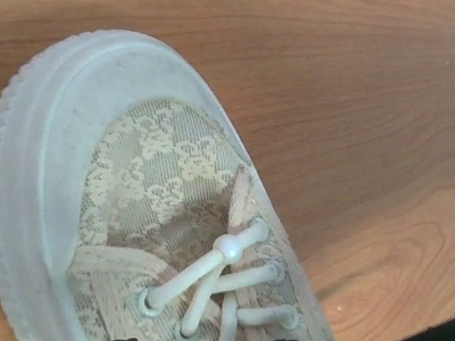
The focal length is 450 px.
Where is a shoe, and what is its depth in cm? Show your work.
Position in the image: (131, 224)
Opposite edges: (14, 330), (272, 208)
Size in the image = √((272 − 14)² + (330 − 208)²) = 285 px
Actual size ≈ 9.7 cm
Depth = focal length × actual size ÷ size in the image = 450 × 9.7 ÷ 285 = 15.3 cm
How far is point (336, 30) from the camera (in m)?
0.276
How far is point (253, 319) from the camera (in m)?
0.149
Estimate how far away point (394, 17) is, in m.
0.313
